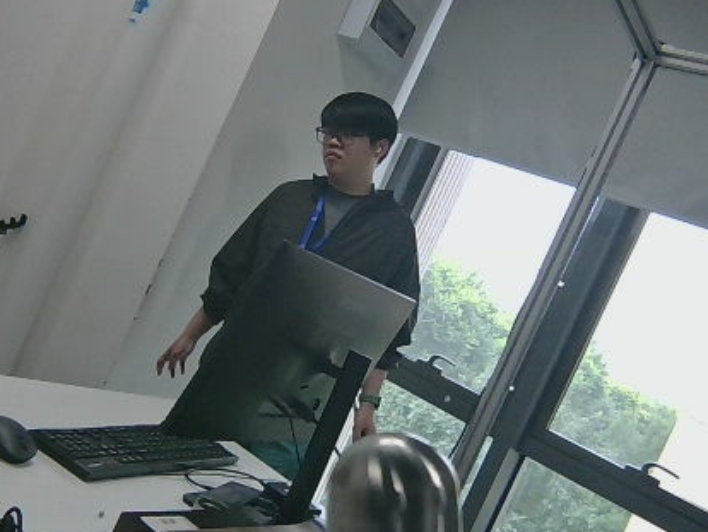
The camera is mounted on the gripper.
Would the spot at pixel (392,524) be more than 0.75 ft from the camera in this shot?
No
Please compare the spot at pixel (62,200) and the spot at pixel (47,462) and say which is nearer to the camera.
The spot at pixel (47,462)
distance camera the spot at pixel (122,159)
About 8.2 ft
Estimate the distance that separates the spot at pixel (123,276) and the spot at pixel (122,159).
About 1.3 ft
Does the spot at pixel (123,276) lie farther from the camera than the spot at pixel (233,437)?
Yes
